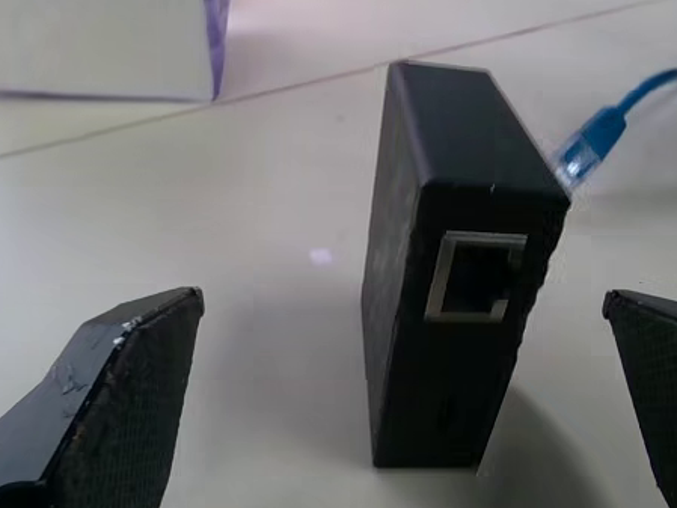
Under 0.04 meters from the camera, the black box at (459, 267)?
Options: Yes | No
No
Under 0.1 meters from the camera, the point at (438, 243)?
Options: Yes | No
Yes
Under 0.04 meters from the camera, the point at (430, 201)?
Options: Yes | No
No
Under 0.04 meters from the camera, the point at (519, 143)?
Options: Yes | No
No
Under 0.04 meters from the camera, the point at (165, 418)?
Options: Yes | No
No
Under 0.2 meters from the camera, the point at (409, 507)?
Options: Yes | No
Yes
